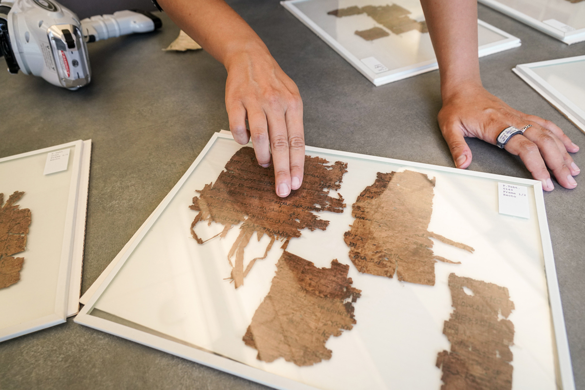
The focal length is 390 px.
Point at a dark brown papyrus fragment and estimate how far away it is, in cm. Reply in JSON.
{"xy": [265, 205], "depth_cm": 46.6}
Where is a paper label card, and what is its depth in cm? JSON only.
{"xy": [513, 200], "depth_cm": 44.6}
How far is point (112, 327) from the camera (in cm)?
38.2
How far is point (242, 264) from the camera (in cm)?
41.7
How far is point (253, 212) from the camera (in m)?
0.460
